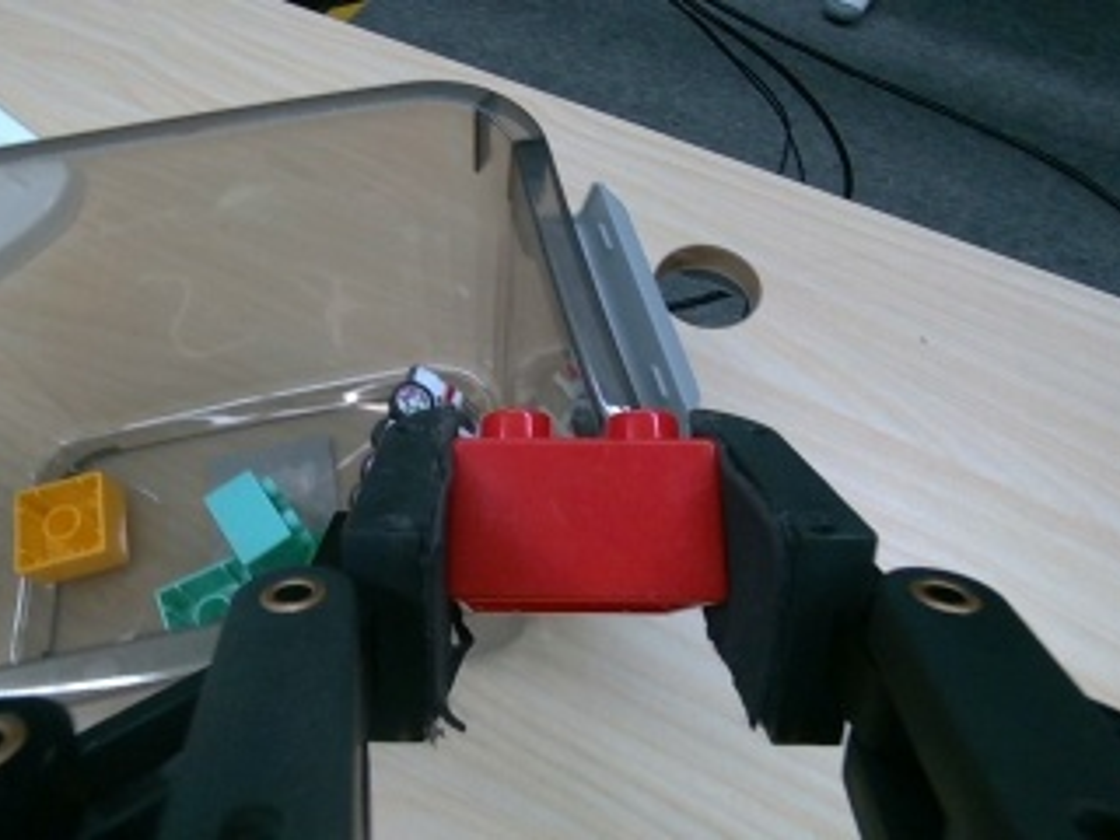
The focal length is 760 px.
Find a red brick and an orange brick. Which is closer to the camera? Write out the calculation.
Red brick: at (582, 519), depth: about 8.8 cm
Orange brick: at (71, 523), depth: about 28.2 cm
Depths: 8.8 < 28.2
Closer: red brick
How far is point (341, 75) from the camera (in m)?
0.434
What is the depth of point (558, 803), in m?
0.251
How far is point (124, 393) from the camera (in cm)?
31.6
